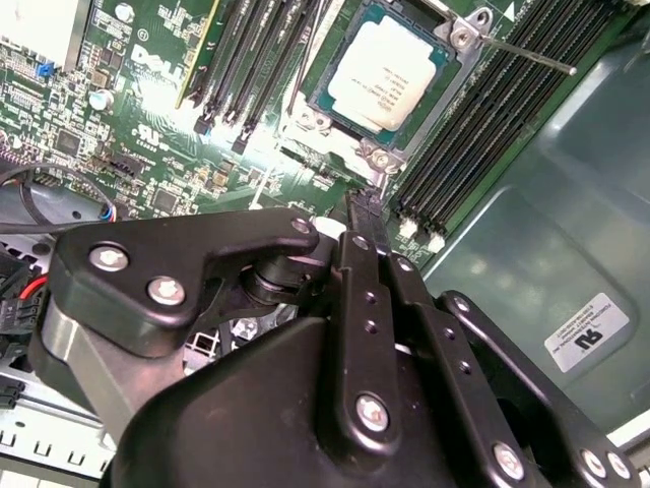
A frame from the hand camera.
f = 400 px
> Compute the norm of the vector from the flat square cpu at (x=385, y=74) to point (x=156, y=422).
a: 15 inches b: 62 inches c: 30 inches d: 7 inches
d
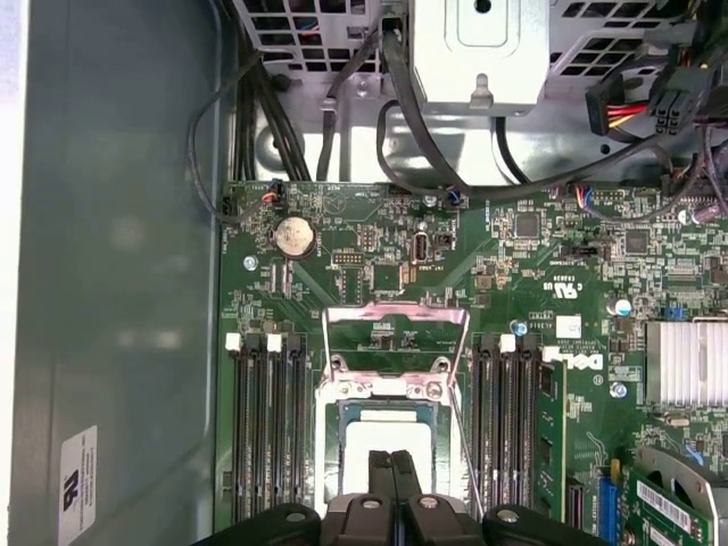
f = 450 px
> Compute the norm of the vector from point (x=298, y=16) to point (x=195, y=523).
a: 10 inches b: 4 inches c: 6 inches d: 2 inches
a
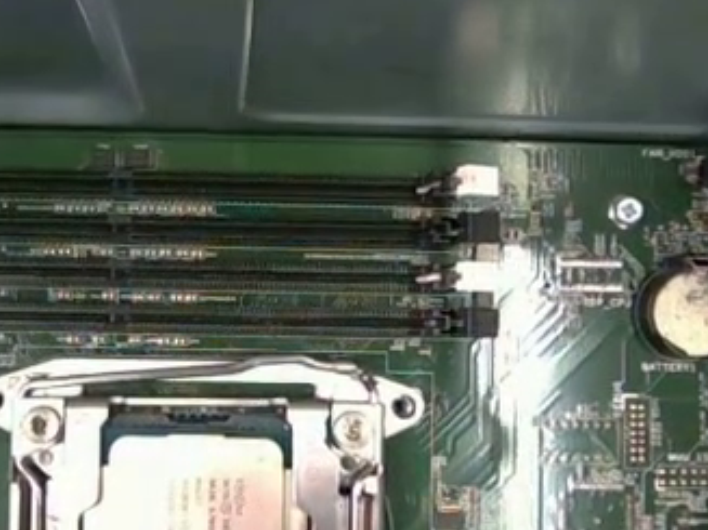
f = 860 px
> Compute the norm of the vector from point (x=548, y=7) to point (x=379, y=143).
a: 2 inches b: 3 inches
b
